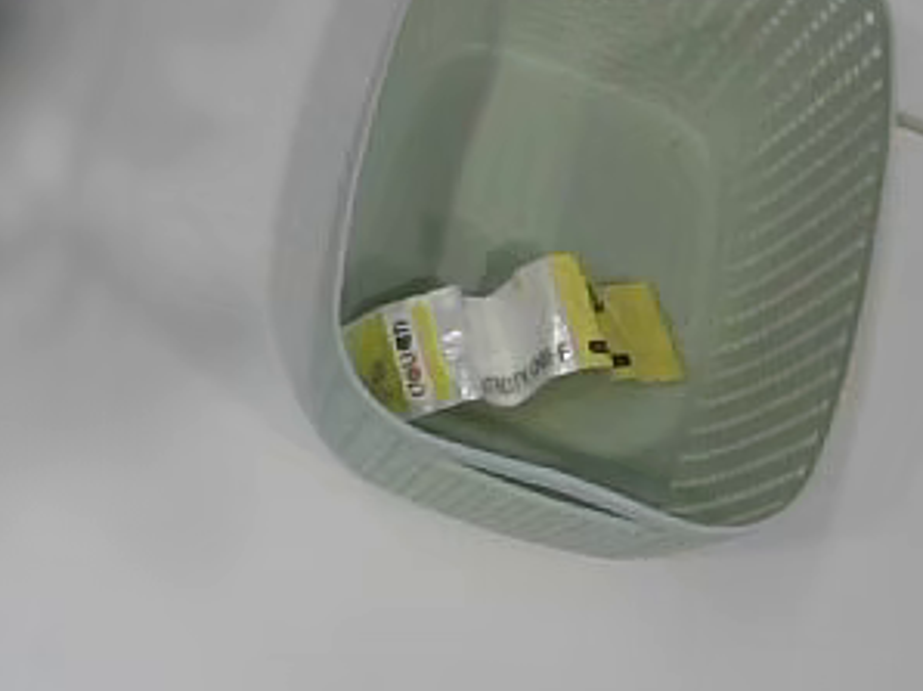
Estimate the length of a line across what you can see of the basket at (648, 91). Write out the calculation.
True size ≈ 16.9 cm
Opposite edges: (368, 133), (870, 259)
Size in pixels = √((870 − 368)² + (259 − 133)²) = 518 px
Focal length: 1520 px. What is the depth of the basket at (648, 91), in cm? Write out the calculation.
Depth = focal length × true size / size in pixels = 1520 × 16.9 / 518 = 49.6 cm
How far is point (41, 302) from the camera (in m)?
0.488
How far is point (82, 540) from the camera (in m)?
0.469
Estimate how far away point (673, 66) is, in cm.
54.2
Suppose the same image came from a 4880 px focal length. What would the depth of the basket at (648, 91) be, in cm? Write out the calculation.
Depth = focal length × true size / size in pixels = 4880 × 16.9 / 518 = 159.2 cm
